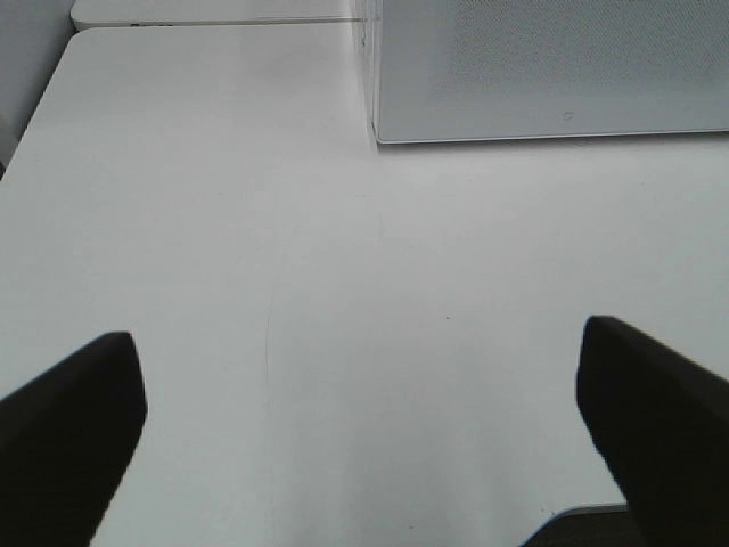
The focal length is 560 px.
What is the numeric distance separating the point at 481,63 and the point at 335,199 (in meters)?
0.168

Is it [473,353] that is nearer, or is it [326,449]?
[326,449]

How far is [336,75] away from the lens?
24.49 inches

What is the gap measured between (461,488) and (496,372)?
0.274 ft

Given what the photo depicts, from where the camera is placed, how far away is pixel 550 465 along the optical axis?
35.3 centimetres

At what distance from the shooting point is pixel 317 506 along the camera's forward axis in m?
0.337

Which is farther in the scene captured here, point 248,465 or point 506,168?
point 506,168

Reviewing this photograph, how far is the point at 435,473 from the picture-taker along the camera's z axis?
0.349 meters

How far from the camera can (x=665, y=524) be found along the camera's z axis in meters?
0.096

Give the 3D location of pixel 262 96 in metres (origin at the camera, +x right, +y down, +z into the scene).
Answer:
(-0.106, -0.162, 0.598)

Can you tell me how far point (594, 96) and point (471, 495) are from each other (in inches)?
13.99

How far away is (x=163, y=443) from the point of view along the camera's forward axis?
1.184ft

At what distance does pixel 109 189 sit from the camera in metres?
0.508

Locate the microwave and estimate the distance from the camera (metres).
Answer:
(547,68), 0.479 metres

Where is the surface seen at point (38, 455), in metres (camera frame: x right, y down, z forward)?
(-0.047, 0.030, 0.083)

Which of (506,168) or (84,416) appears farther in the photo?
(506,168)

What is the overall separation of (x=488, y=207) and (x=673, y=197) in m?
0.164

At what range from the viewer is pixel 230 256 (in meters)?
0.458
